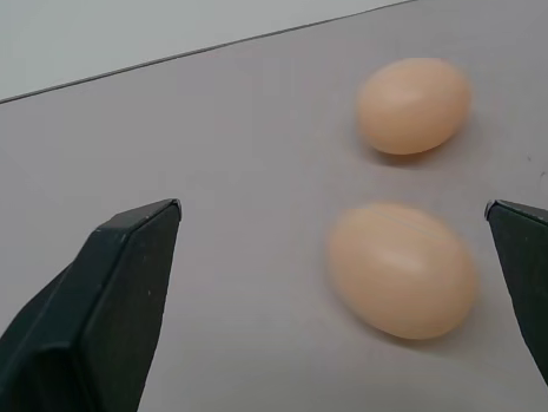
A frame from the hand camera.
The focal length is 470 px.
dist the spot at pixel (322, 220) to the egg at pixel (403, 272)? Use cm. Reply in plain English. -> About 5.5 centimetres, straight-line.
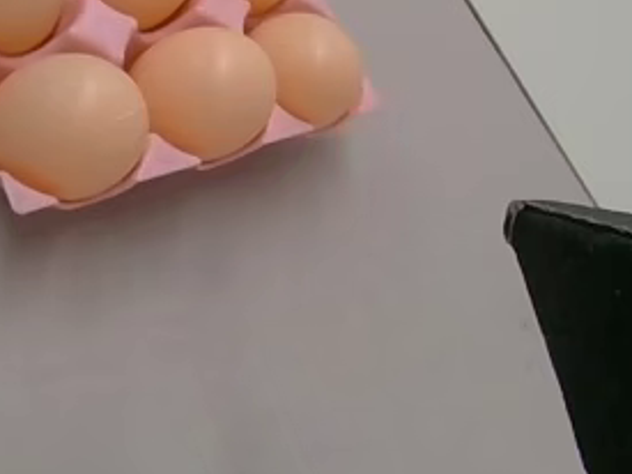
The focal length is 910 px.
dist the spot at pixel (118, 146) to the spot at pixel (42, 100)? Use cm. Reply in plain English. -> About 2.3 centimetres, straight-line.
